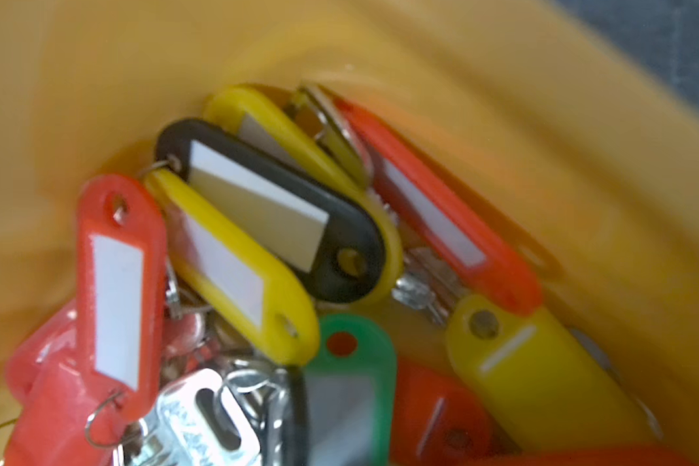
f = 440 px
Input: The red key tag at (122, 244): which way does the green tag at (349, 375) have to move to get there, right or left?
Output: Left
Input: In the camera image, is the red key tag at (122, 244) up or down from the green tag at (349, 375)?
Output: Up
